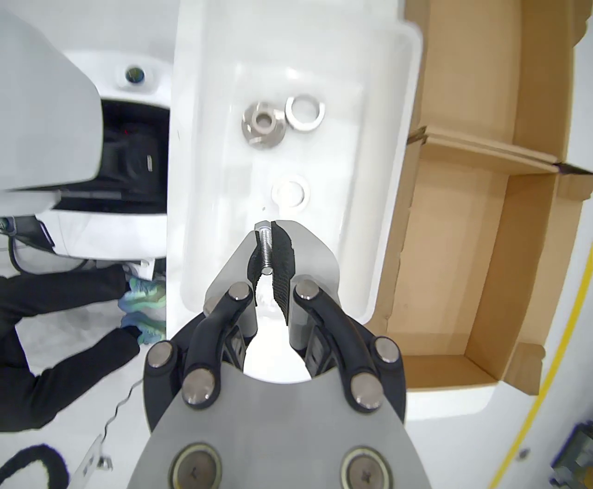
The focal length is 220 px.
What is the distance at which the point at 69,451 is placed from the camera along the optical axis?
1.118 metres

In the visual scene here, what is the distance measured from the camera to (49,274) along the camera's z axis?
2.300 feet

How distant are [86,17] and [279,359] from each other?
139.6 centimetres

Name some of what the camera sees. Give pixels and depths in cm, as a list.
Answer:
- white plastic tray (338, 156): 29.6 cm
- brown cardboard box (454, 240): 32.6 cm
- small silver threaded bolt (266, 249): 12.3 cm

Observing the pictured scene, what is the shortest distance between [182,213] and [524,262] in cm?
45.7

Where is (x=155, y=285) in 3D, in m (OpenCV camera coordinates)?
(-0.542, 0.219, 0.926)

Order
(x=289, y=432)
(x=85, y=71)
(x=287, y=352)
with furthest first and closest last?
(x=85, y=71) → (x=287, y=352) → (x=289, y=432)

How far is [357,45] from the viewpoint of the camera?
275 millimetres

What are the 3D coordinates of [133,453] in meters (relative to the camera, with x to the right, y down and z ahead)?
(-0.854, 1.248, 1.155)

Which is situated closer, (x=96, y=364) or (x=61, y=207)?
(x=61, y=207)

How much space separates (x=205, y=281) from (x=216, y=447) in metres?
0.287

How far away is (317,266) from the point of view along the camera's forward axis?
0.099m

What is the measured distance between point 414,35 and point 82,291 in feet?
3.424

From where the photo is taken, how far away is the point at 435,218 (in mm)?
319

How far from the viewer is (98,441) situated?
43.39 inches

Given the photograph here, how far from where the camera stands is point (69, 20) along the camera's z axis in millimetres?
794

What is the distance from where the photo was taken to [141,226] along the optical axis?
25.29 inches

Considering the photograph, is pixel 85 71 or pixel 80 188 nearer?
pixel 85 71
